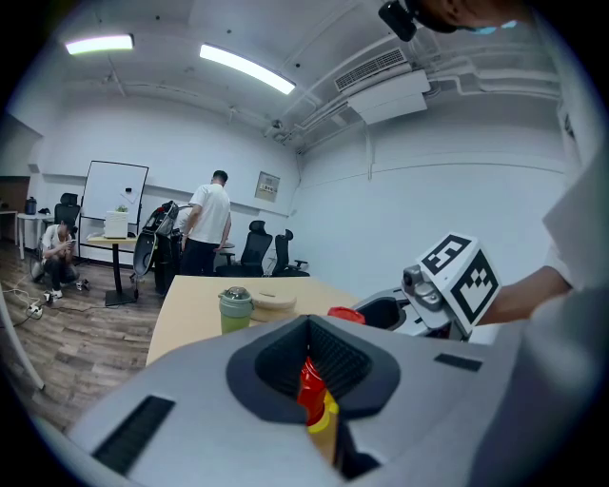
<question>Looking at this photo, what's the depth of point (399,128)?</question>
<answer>141.5 centimeters.</answer>
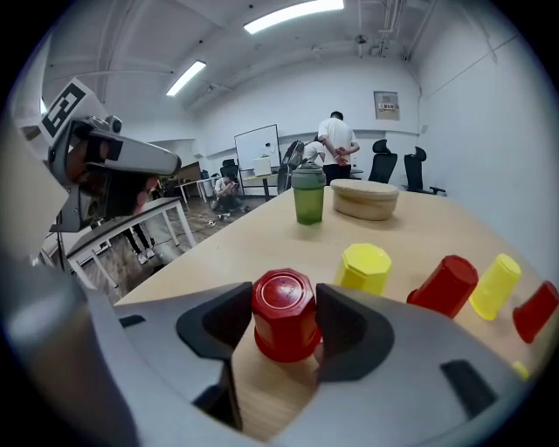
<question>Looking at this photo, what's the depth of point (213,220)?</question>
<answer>244.8 centimeters.</answer>
